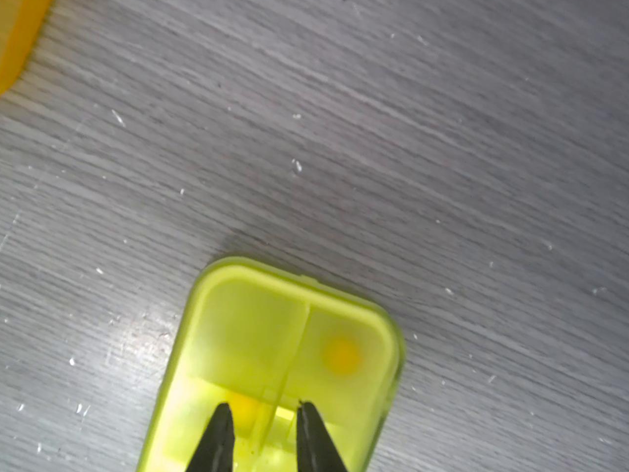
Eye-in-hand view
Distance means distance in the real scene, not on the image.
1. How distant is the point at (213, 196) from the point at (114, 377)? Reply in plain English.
From the point at (114, 377) to the point at (213, 196) it is 7.2 cm.
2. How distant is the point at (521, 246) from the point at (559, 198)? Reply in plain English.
From the point at (559, 198) to the point at (521, 246) it is 1.9 cm.
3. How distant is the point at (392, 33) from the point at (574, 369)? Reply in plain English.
From the point at (574, 369) to the point at (392, 33) it is 12.9 cm.
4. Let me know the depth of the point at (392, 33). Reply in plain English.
The distance between the lens and the point at (392, 33) is 10.8 cm.
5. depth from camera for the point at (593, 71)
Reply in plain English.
From the look of it, the point at (593, 71) is 11.8 cm from the camera.
